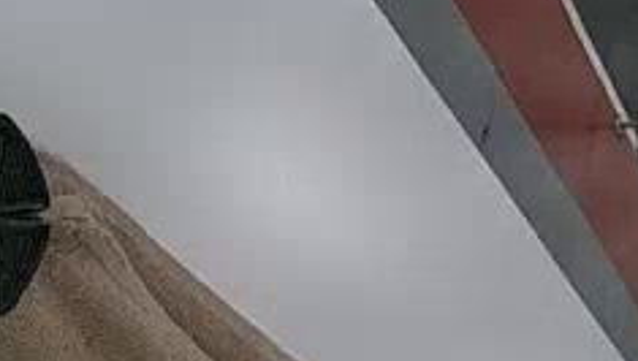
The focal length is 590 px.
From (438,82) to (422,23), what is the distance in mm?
208

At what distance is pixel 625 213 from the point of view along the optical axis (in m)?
3.428

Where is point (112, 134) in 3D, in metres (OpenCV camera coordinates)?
(-0.099, -0.022, 0.274)

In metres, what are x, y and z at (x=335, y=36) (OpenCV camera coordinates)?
(0.010, -0.097, 0.407)

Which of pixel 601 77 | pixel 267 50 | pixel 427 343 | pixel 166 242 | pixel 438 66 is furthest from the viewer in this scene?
pixel 601 77

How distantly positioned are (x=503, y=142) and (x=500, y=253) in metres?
1.983

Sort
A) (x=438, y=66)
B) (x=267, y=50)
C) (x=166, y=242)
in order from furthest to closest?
(x=438, y=66) > (x=267, y=50) > (x=166, y=242)

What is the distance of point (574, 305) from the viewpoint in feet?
2.101

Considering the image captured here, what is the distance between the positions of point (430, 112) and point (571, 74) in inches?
111.87

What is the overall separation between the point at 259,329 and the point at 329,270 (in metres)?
0.069

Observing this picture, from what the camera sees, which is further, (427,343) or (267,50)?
(427,343)

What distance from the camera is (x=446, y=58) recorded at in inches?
85.34

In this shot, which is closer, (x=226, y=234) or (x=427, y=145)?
(x=226, y=234)

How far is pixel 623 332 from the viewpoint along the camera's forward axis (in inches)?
127.40

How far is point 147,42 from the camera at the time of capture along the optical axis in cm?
29.6

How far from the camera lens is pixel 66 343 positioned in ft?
0.756

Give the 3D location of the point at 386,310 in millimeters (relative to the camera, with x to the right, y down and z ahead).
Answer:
(46, 90, 410)

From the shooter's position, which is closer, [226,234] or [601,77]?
[226,234]

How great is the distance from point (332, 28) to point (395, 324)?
0.682 feet

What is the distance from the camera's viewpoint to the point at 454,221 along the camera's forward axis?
19.23 inches

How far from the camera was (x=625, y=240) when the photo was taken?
338.6 cm

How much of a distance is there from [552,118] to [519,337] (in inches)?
97.47

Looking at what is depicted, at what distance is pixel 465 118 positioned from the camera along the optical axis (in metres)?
2.215
